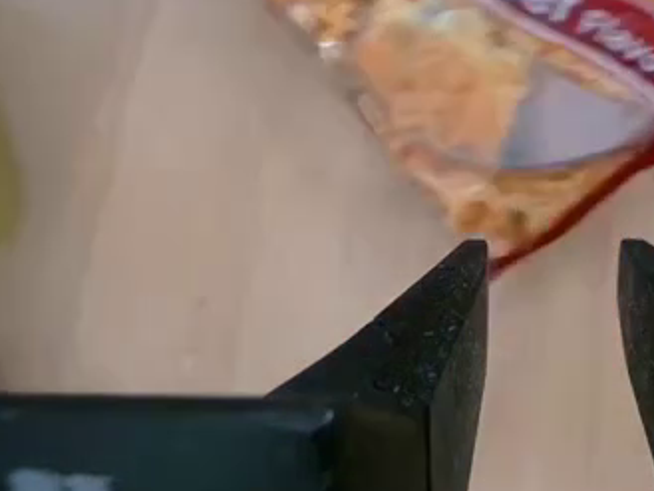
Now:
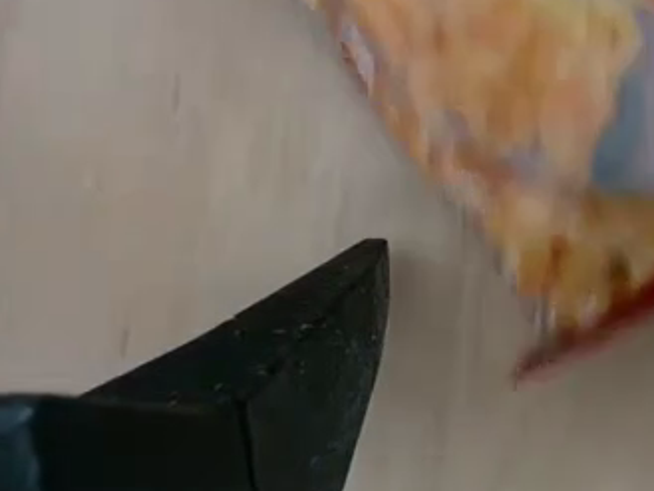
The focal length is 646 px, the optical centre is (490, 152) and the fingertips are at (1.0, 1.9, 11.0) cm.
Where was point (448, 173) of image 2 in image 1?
[414, 164]
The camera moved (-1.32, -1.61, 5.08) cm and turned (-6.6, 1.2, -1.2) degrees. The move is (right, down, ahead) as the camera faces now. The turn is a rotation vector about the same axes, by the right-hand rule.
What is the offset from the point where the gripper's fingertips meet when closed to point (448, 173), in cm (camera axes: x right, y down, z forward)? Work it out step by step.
In image 1: (414, 164)
Lens distortion: small
Without the rotation = (414, 164) rotated by (6.6, -1.2, 1.2) degrees = (400, 88)
Disparity in y = 88 - 173 = -85 px
Pixels from centre = 88 - 152 = -64 px
Depth = (focal length * move down - pixels from centre * move ahead) / disparity = (646 * (-1.61) - (-64) * 5.08) / (-85) = (-1040.06 - (-325.12)) / (-85) = -714.94 / (-85) = 8.4 cm
Right of the camera = (x - centre x) * depth / focal length = (448 - 490) * 8.4 / 646 = -0.5 cm
Down from the camera = (y - centre y) * depth / focal length = (173 - 152) * 8.4 / 646 = 0.3 cm
From the fingertips = (right, down, depth) - fingertips = (-0.5, 0.3, 8.4) - (1.0, 1.9, 11.0) = (-1.5, -1.6, -2.6) cm
Is that point where the fingertips would close? no
